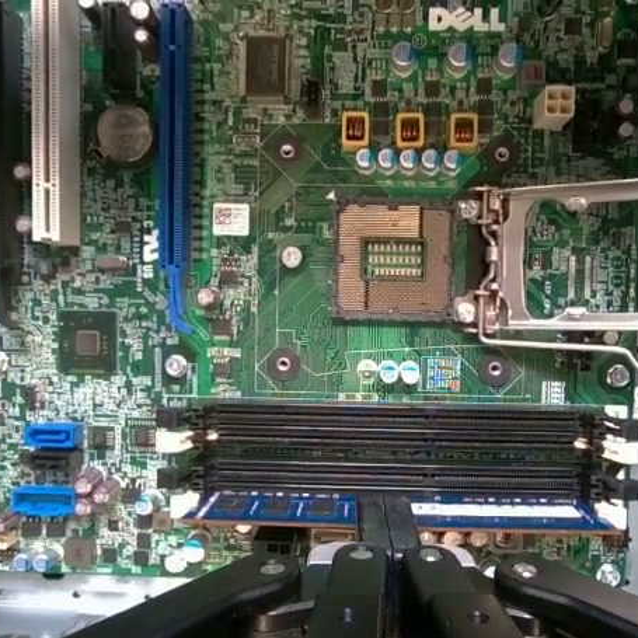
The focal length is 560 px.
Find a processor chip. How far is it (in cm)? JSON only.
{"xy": [267, 63], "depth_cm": 19.2}
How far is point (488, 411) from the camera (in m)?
0.192
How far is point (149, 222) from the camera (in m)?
0.196
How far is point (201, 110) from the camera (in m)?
0.194
